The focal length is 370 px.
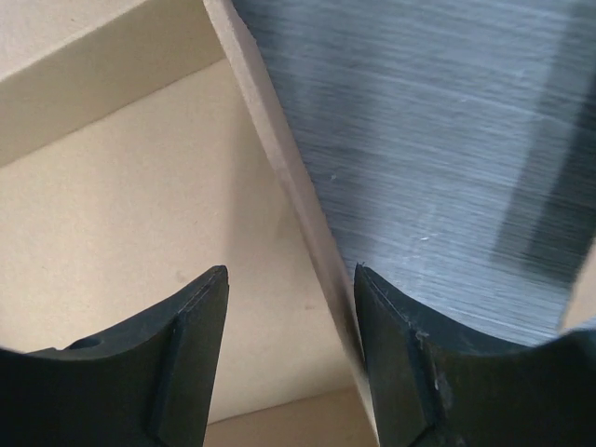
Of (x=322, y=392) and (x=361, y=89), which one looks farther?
(x=322, y=392)

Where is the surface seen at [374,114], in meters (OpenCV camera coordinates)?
(0.037, -0.051, 0.164)

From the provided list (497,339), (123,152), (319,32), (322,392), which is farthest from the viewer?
(322,392)

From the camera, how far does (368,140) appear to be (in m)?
0.167

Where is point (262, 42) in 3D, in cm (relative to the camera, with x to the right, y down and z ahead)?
(-1.4, -8.2, 16.1)

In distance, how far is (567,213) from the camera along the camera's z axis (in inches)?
6.55

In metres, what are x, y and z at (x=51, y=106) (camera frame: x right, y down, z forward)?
(-0.100, -0.050, 0.151)

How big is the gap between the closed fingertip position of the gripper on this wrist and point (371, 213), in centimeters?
5.4

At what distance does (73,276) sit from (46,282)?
0.059 feet

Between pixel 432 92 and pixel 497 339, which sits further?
pixel 432 92

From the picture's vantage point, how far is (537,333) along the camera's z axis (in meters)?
0.183

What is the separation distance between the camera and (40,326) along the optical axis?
213mm

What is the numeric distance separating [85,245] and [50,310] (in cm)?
4.9

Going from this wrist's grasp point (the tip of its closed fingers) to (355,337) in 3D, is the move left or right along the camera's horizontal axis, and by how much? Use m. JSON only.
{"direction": "right", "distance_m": 0.024}

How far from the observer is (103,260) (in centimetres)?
19.8

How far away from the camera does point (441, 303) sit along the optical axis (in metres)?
0.184

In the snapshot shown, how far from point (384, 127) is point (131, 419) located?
14.6 cm

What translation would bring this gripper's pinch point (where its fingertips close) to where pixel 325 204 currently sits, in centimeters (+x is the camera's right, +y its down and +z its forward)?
(1.8, -2.9, 2.7)

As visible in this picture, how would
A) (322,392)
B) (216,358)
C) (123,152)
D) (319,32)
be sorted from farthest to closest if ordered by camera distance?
(322,392) > (123,152) > (319,32) > (216,358)

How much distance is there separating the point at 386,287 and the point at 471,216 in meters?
0.083

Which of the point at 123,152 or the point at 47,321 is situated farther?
the point at 47,321

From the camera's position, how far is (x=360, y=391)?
126 mm

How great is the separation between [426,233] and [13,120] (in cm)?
18.9

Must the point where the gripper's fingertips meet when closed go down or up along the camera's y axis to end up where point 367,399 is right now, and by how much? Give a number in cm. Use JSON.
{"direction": "down", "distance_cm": 4.0}

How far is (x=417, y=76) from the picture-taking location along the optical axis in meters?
0.158

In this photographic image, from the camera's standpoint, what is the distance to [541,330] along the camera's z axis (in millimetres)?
182
